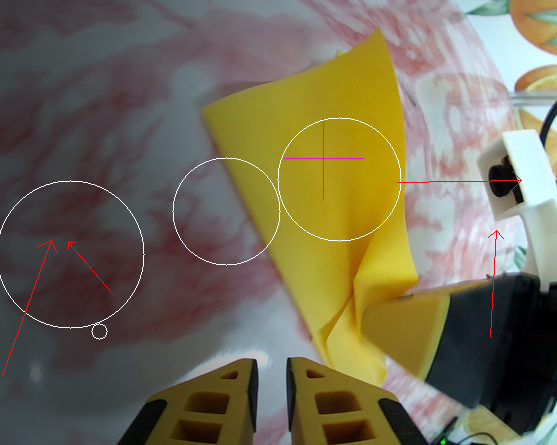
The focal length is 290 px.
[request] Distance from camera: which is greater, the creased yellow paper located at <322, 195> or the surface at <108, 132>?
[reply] the creased yellow paper located at <322, 195>
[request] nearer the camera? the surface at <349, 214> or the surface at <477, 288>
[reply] the surface at <477, 288>
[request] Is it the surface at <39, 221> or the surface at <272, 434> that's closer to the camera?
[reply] the surface at <39, 221>
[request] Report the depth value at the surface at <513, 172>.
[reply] 106 millimetres
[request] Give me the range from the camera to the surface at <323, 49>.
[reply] 114 millimetres
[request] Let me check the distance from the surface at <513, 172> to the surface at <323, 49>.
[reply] 113 millimetres
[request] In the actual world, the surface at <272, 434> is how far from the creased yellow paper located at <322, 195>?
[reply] 119 millimetres
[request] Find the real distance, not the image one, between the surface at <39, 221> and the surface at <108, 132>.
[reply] 33 millimetres
